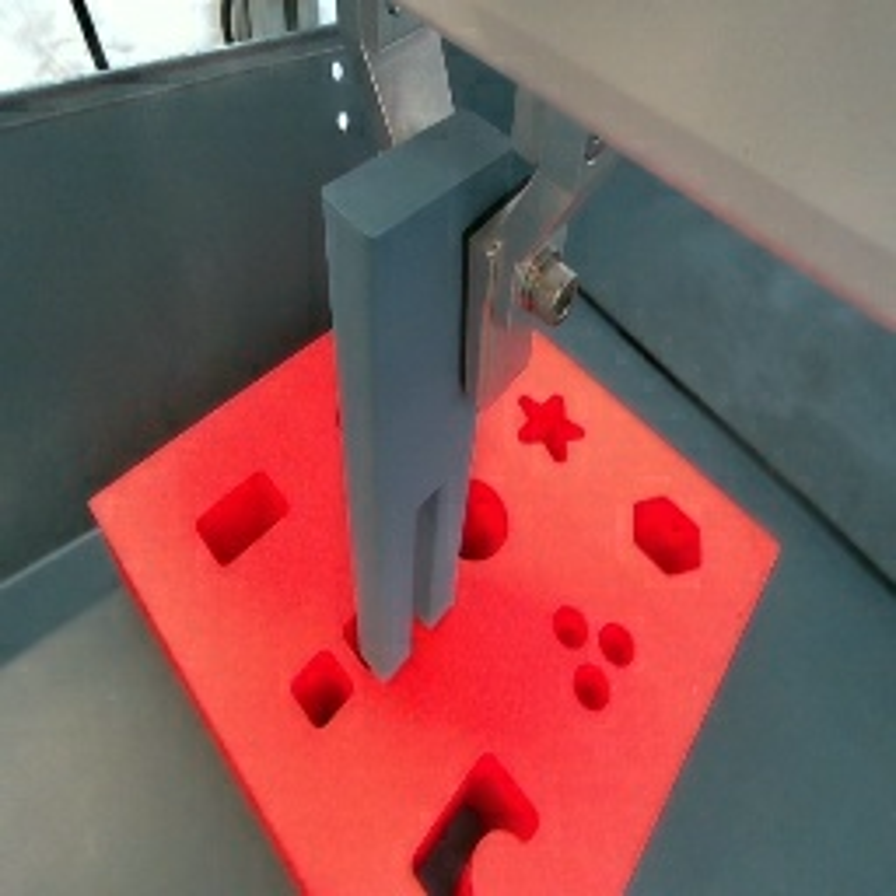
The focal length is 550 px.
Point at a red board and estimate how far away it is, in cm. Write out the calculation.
Position in the image: (603, 603)
Edge pixels: (224, 755), (706, 482)
Size in the image = √((706 - 224)² + (755 - 482)²) = 554 px
Real size ≈ 24.0 cm
Depth = focal length × real size / size in the image = 550 × 24.0 / 554 = 23.8 cm
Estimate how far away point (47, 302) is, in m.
0.236
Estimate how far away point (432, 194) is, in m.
0.112
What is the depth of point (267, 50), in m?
0.265
